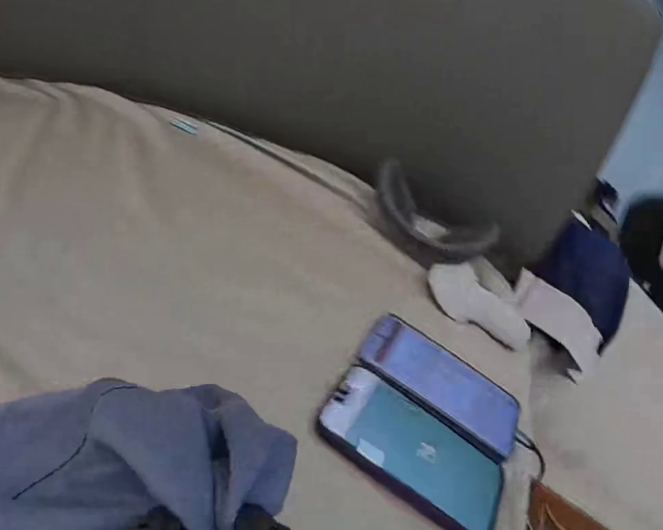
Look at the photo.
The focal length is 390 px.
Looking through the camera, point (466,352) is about 37.7 centimeters away.
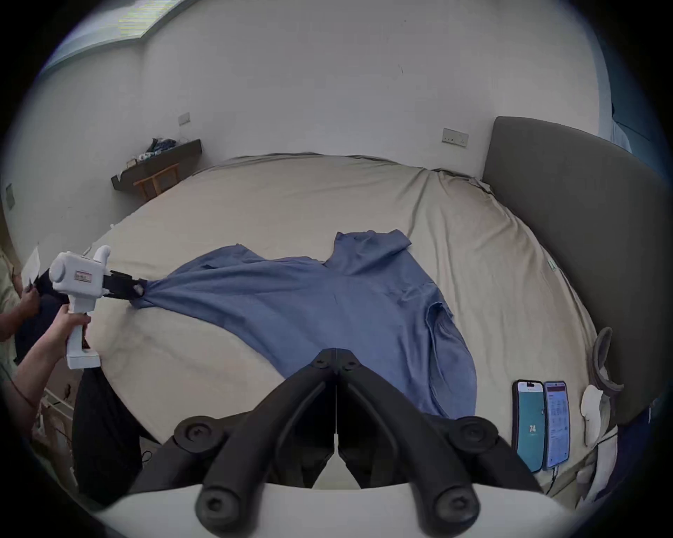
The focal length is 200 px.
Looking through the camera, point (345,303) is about 32.0 centimeters away.
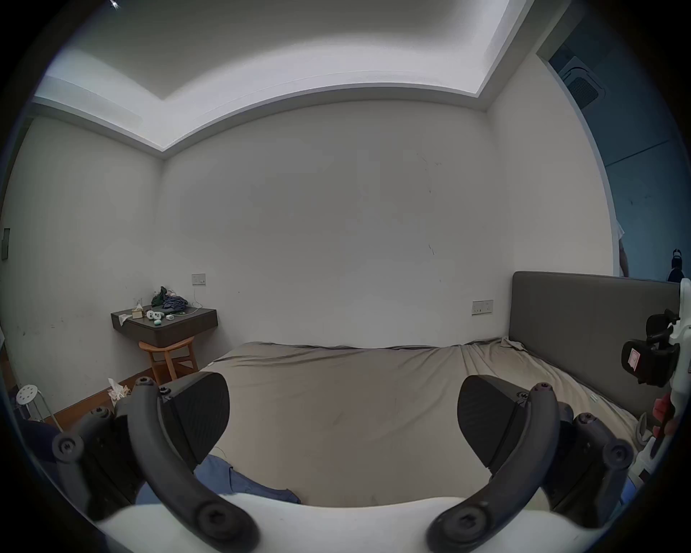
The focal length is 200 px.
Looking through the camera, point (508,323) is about 120.1 centimeters away.
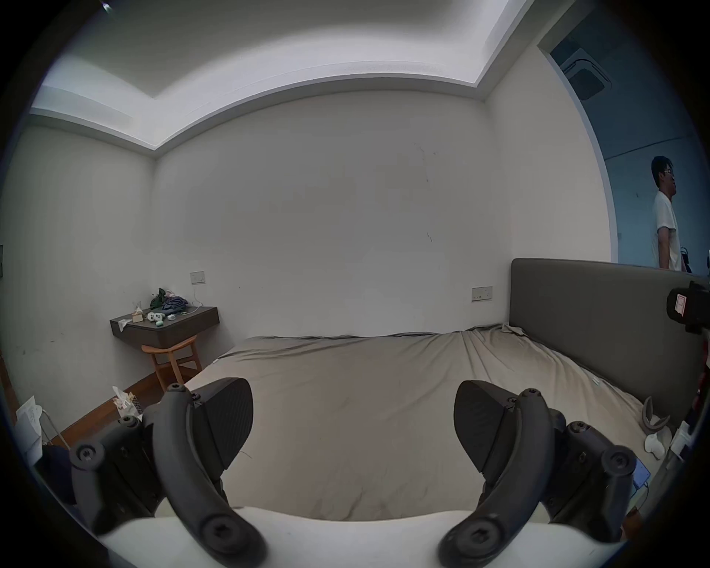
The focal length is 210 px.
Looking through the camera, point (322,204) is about 132.3 centimeters away.
